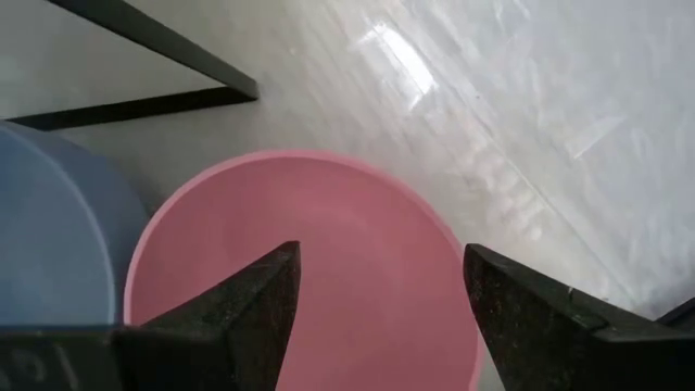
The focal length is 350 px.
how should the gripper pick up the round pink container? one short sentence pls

Pinch it gently by the rim, with one finger inside and one outside.

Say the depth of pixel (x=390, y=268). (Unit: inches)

approx. 7.9 inches

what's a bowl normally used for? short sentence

It's normally used for holding food or small items.

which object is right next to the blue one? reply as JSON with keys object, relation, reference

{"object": "pink bowl", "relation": "next to", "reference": "blue container"}

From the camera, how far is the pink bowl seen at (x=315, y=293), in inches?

approx. 8.4 inches

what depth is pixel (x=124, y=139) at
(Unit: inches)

approx. 8.8 inches

